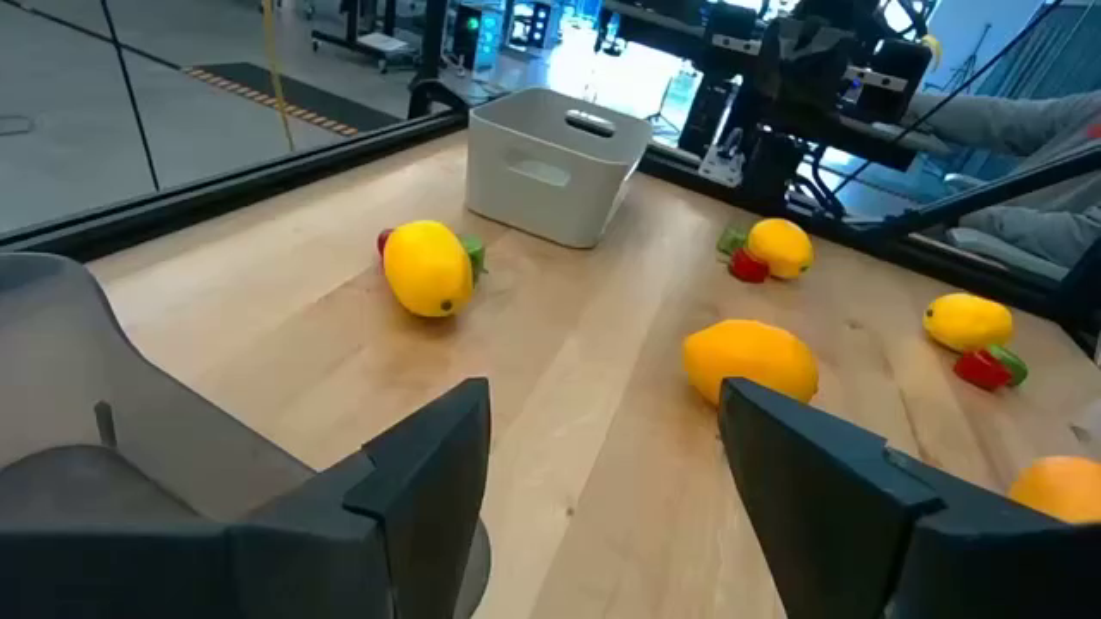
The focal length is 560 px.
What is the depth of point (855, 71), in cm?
48.4
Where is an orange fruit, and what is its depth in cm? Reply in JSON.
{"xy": [1057, 487], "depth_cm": 28.7}
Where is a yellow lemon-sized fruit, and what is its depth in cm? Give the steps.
Location: (425, 260)
Edges: (416, 222), (439, 316)
Apparent size = sqrt((439 - 416)^2 + (316 - 222)^2) = 97 px
Real size ≈ 6.0 cm
Depth = focal length * real size / apparent size = 560 * 6.0 / 97 = 34.6 cm
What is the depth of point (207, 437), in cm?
18.8
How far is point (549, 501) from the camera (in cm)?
25.3
